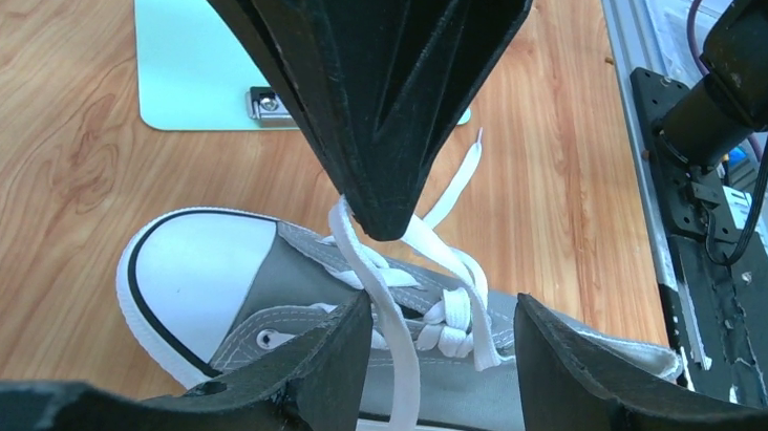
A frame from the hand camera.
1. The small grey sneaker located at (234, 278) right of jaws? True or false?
false
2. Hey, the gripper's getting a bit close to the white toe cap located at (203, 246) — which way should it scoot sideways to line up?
left
